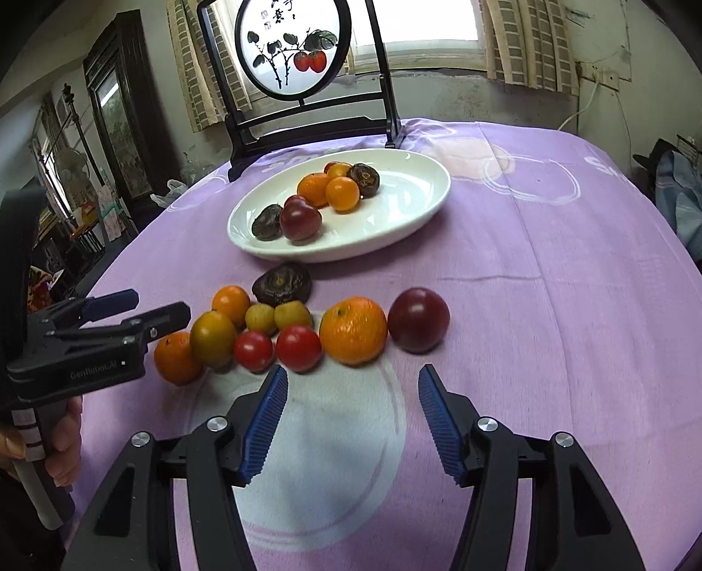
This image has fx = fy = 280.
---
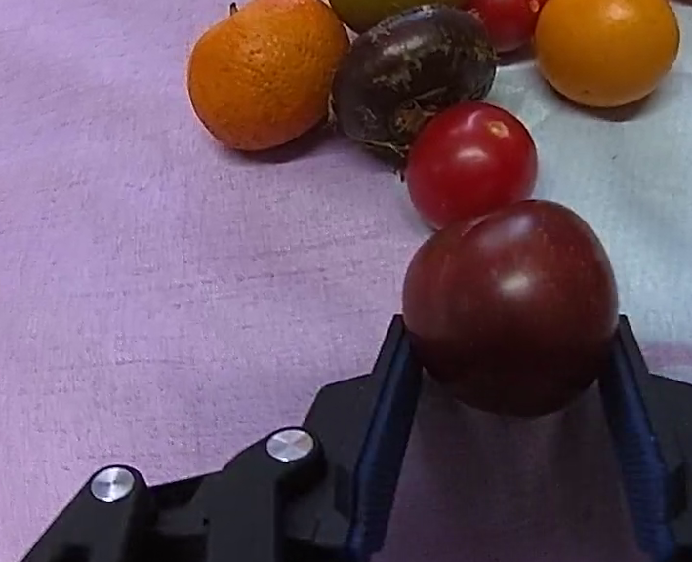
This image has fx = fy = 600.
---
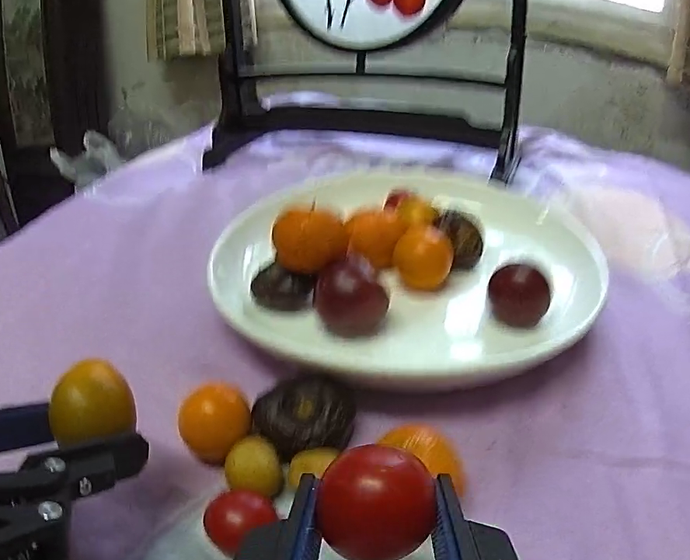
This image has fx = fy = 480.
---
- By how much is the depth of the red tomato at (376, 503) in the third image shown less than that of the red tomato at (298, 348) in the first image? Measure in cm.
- 6.5cm.
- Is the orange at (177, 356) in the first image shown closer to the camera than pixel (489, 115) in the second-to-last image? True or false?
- False.
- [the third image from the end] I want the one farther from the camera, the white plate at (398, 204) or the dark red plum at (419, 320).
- The white plate.
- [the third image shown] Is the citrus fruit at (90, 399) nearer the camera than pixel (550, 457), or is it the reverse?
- The citrus fruit at (90, 399).
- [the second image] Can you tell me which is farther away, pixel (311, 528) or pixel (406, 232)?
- Pixel (406, 232).
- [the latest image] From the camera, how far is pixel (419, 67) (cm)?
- 107.2cm.
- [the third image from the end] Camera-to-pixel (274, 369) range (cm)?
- 11.0cm.
